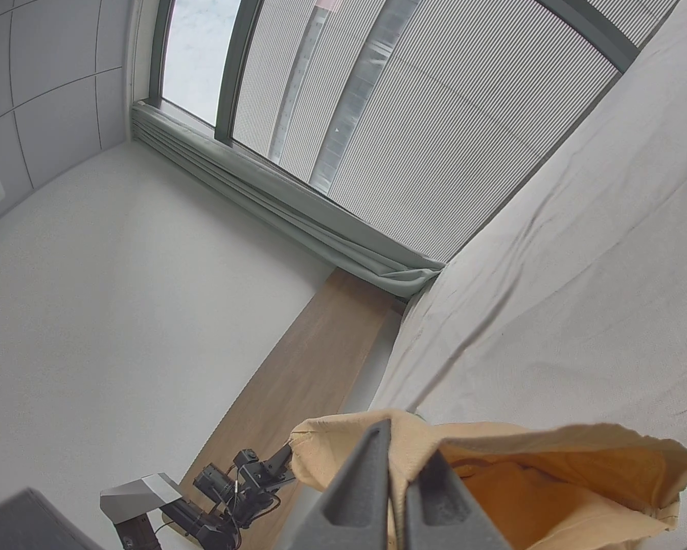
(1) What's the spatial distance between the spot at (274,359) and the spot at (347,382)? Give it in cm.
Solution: 34.4 centimeters
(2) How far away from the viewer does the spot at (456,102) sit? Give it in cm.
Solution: 93.4 centimeters
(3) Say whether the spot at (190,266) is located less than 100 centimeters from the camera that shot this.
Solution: no
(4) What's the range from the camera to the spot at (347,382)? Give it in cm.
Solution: 115.7 centimeters
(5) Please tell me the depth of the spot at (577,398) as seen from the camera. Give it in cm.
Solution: 23.8 centimeters
